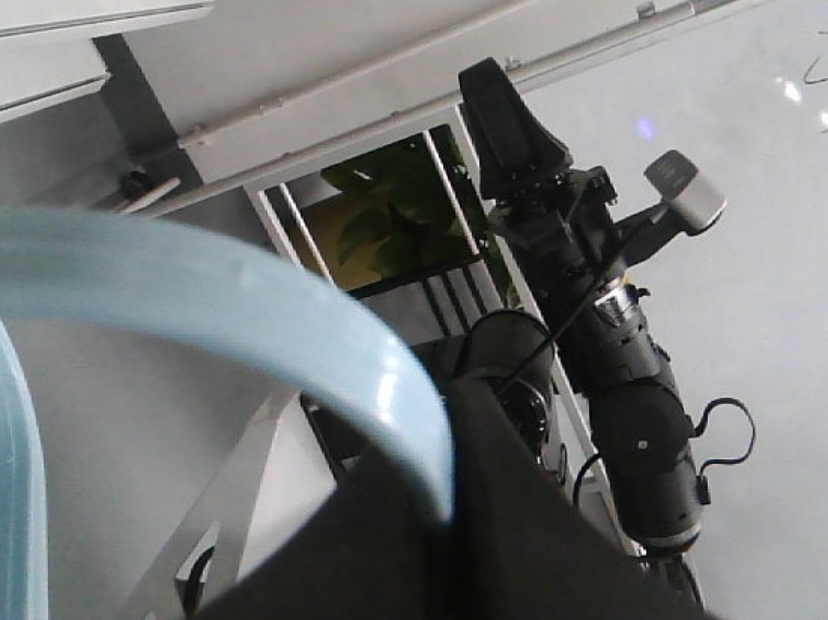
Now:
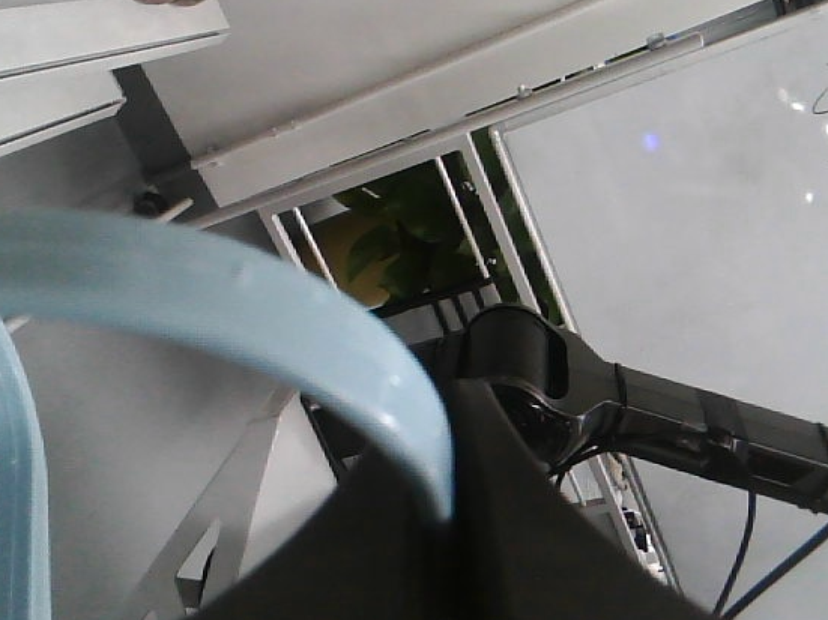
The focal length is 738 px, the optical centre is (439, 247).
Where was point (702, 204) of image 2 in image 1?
hidden
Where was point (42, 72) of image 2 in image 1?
[19, 38]
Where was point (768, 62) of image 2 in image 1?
[760, 30]
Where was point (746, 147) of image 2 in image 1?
[737, 119]
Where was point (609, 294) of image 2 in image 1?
hidden
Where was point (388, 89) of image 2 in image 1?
[376, 65]
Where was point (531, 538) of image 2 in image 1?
on the gripper
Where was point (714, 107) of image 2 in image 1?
[705, 77]
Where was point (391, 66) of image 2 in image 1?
[379, 42]
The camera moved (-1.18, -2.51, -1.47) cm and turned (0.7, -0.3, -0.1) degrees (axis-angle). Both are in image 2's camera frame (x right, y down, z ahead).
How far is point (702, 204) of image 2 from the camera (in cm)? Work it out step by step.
Same point in image 1: hidden, so can't triangulate
Depth by eye ~ 108.3 cm
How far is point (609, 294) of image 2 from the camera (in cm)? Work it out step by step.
Same point in image 1: hidden, so can't triangulate
Depth by eye ~ 116.7 cm
